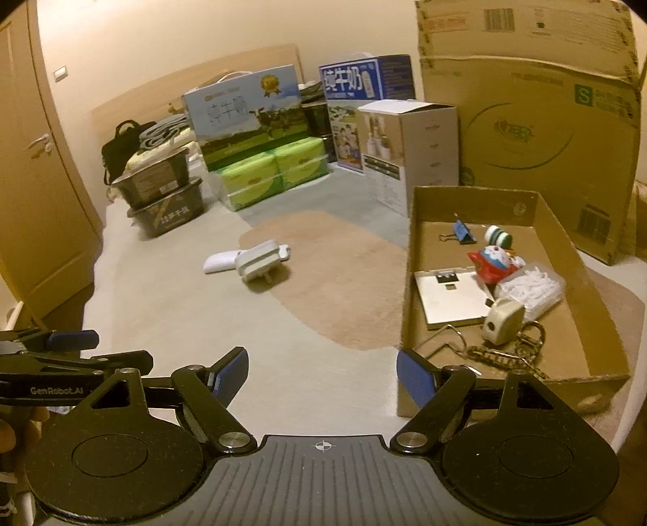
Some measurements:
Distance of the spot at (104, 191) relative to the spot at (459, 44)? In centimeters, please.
~182.4 cm
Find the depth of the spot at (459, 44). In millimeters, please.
~344 mm
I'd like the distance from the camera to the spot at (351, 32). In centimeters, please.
~116.3 cm
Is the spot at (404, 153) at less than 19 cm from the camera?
no
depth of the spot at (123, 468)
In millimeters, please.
~41 mm
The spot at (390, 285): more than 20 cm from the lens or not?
yes
